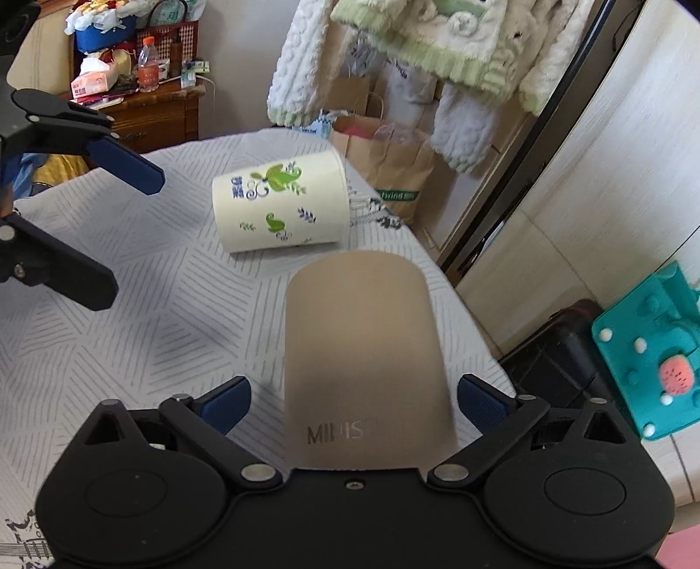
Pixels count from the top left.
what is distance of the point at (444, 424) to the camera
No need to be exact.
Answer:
Looks like 11 centimeters.
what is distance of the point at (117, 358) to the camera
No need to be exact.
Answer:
Looks like 16 centimeters.
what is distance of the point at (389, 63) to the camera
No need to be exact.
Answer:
Looks like 100 centimeters.
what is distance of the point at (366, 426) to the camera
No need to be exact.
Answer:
Looks like 10 centimeters.
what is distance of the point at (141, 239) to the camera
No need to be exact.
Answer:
Looks like 20 centimeters.
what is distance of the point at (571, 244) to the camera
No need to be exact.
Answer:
Looks like 63 centimeters.
